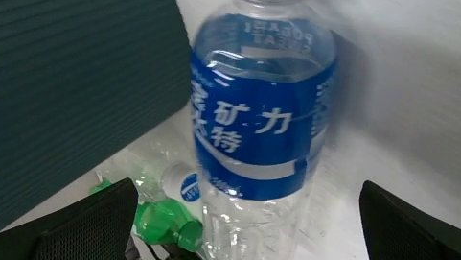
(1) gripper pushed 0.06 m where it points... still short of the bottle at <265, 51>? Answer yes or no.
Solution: No
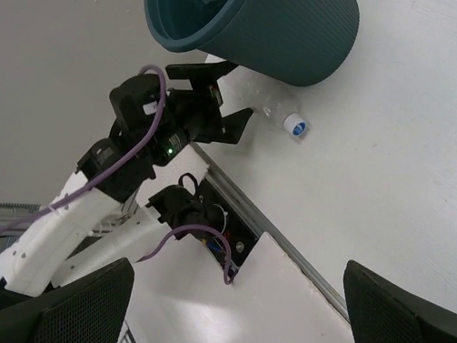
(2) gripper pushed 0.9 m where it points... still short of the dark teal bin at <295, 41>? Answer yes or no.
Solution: No
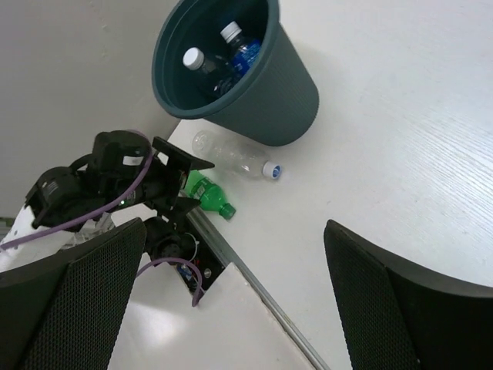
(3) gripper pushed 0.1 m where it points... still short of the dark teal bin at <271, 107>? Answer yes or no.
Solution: Yes
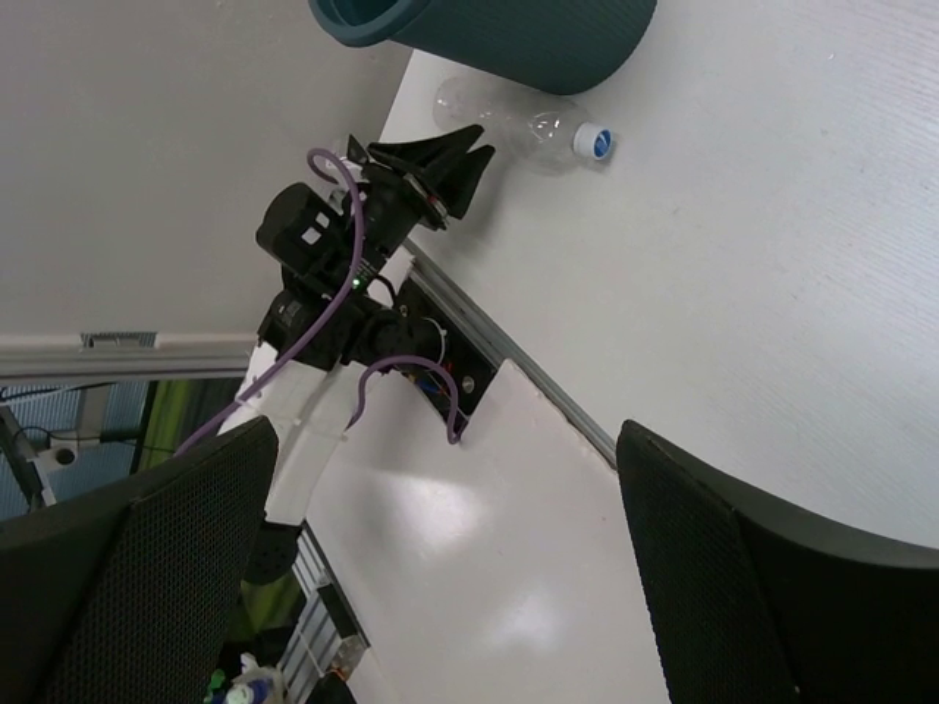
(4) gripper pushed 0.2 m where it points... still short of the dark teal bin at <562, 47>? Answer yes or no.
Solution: Yes
